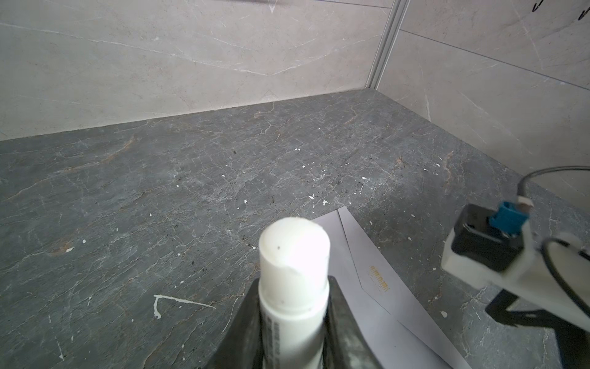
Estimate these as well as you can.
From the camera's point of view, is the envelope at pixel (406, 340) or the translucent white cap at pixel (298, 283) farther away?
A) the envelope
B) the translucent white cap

A

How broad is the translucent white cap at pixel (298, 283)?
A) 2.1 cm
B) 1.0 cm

A

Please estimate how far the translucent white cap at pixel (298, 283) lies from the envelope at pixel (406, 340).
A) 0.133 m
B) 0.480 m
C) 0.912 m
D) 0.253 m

D

